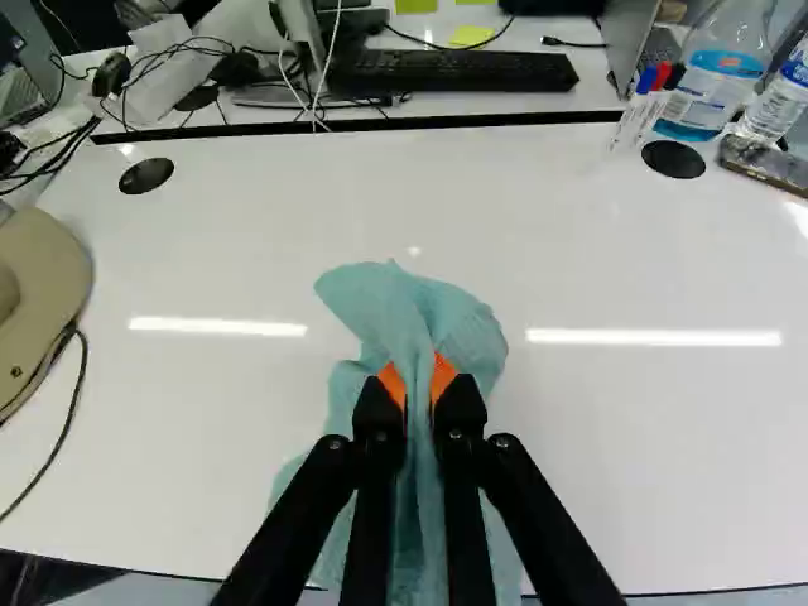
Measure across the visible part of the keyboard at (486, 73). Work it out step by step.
Actual size ≈ 43.5 cm
Edges: (328, 73), (576, 73)
Apparent size = 576 - 328 = 248 px
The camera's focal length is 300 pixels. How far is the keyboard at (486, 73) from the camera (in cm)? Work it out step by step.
Depth = focal length × actual size / apparent size = 300 × 43.5 / 248 = 52.6 cm
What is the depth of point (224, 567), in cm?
24.2
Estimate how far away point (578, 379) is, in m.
0.30
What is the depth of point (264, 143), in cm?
50.6
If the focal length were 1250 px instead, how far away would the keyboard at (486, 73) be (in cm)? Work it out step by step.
Depth = focal length × actual size / apparent size = 1250 × 43.5 / 248 = 219.3 cm
